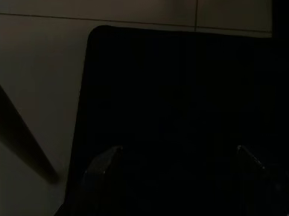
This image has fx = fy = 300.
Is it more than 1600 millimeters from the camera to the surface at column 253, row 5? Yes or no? no
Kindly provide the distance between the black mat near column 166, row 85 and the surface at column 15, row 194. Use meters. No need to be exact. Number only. 0.48
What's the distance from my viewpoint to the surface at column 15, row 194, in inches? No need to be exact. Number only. 29
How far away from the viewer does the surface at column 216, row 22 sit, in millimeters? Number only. 840
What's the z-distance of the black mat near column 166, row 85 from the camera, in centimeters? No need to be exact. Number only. 80
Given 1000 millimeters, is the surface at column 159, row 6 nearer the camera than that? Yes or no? yes
